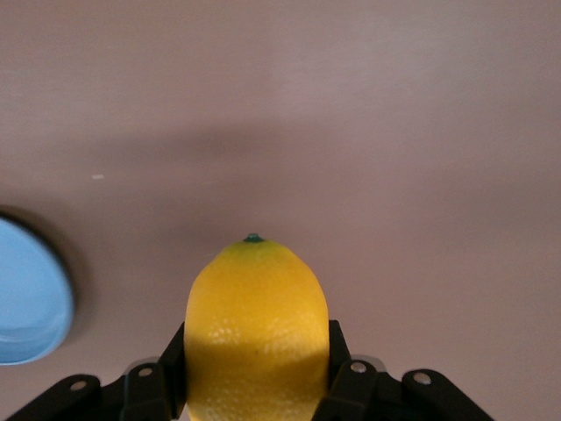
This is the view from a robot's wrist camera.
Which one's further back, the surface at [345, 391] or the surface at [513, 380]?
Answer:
the surface at [513, 380]
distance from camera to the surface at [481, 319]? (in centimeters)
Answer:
39 cm
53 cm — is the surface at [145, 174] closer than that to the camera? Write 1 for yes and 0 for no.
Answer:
1
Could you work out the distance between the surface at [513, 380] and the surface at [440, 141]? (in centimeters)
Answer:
32 cm
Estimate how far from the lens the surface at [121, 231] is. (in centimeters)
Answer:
38 cm
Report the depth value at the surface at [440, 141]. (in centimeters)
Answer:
33 cm
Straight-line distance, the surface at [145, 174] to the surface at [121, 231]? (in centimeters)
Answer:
7 cm
